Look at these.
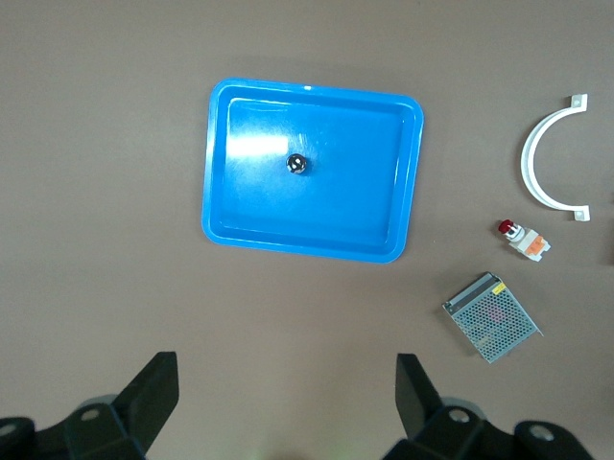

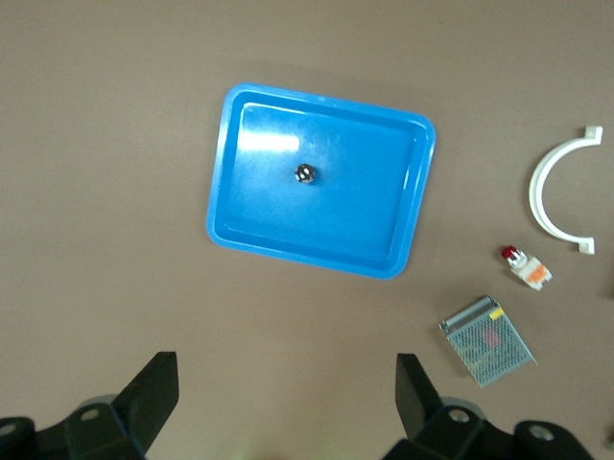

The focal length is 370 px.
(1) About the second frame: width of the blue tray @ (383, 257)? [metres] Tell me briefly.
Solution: Around 0.333m across.
